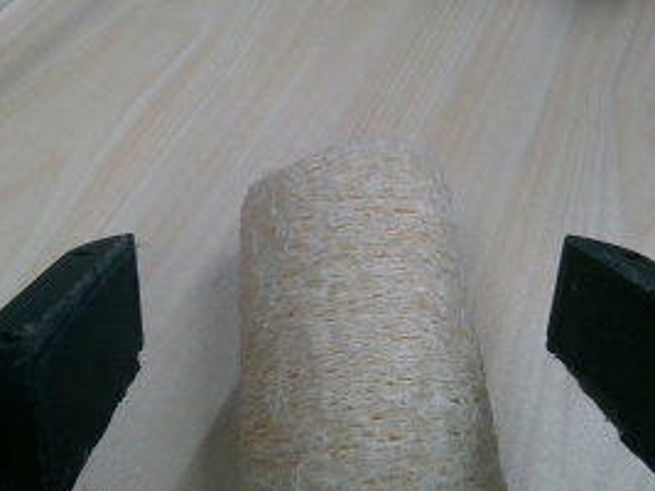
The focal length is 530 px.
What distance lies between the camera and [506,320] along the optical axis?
0.470 ft

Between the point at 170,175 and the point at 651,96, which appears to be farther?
the point at 651,96

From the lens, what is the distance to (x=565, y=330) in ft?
0.309

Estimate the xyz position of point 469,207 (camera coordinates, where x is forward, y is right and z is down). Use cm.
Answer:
(16.0, 4.2, -1.1)

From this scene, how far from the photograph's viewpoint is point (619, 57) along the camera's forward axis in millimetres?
195

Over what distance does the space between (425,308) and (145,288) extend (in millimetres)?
82

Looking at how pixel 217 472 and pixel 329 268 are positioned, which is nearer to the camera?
pixel 329 268

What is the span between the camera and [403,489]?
7.9 cm

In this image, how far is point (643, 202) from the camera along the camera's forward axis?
0.164m

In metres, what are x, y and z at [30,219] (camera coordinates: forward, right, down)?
(0.151, -0.087, -0.008)

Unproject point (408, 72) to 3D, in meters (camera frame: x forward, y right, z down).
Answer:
(0.187, 0.028, -0.061)

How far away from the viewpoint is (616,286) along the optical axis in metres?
0.083

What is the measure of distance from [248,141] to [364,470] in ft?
0.378

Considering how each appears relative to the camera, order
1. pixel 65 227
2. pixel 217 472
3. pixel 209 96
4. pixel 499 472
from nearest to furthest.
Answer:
pixel 499 472 → pixel 217 472 → pixel 65 227 → pixel 209 96

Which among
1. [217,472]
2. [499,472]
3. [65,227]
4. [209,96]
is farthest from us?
[209,96]

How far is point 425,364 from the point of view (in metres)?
0.089

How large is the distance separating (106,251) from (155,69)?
0.120m

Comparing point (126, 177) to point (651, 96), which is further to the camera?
point (651, 96)

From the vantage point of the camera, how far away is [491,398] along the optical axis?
13.3cm

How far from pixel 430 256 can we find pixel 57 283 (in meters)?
0.063

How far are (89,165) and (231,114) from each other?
0.158 feet

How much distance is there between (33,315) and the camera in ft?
0.215

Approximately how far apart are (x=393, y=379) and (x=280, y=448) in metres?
0.022
